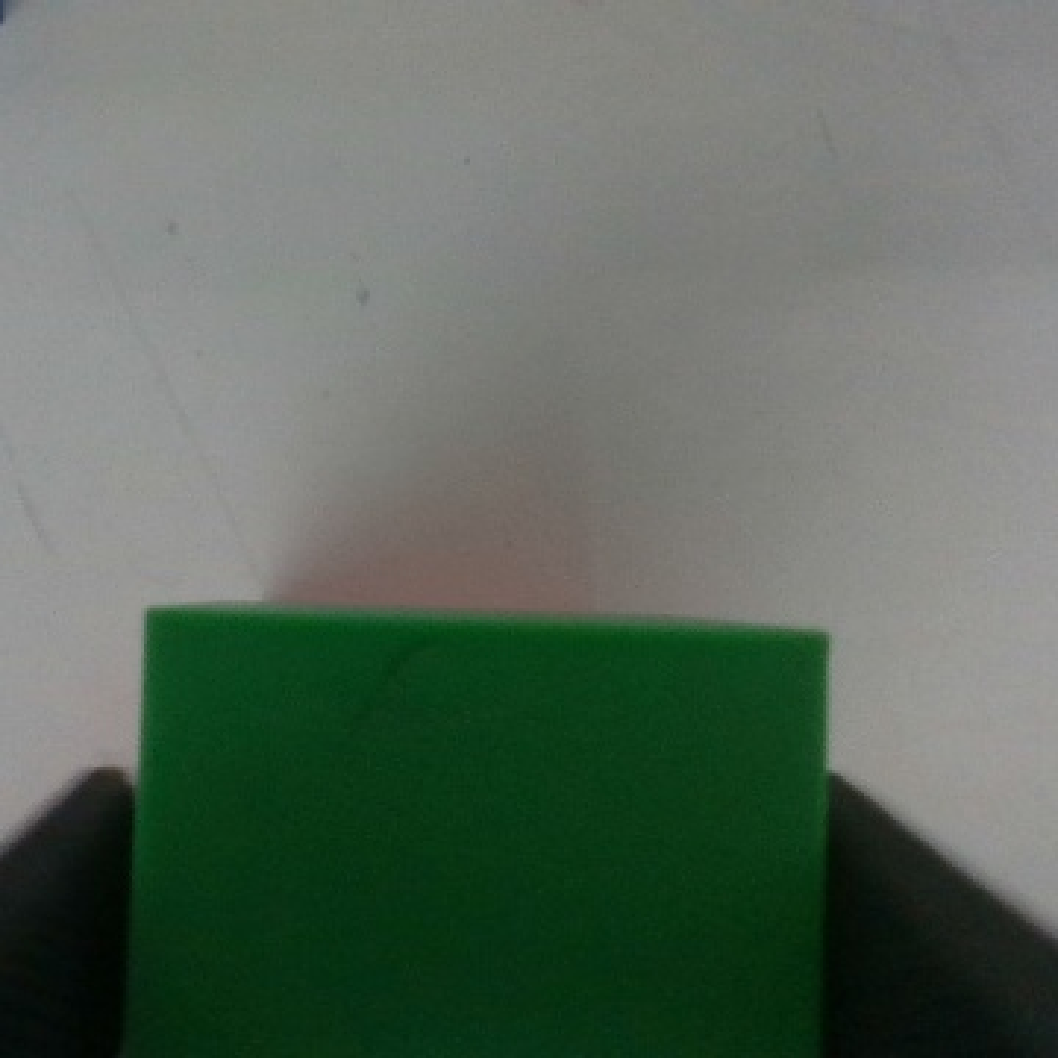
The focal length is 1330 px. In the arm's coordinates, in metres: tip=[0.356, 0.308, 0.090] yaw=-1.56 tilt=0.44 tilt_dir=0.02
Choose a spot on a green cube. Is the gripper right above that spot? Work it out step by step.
Green cube: at (483, 839)
Where the gripper would land: (450, 880)
Error right in the image ≈ 0.002 m
Error up in the image ≈ 0.006 m
Image right, in the arm's axes = (cos(yaw), sin(yaw)) = (cos(-1.56), sin(-1.56)) = (0.011, -1.000)
Image up, in the arm's axes = (-sin(yaw), cos(yaw)) = (1.000, 0.011)
Move = error right × image right + error up × image up = 0.002 × (0.011, -1.000) + 0.006 × (1.000, 0.011) = (0.006, -0.002) m
New position = tip + move = (0.356, 0.308) + (0.006, -0.002) = (0.362, 0.306) m
Distance to move = √(0.006² + (-0.002)²) = 0.006 m
Lined up (within 0.02 m)? 0.006 < 0.02, so yes
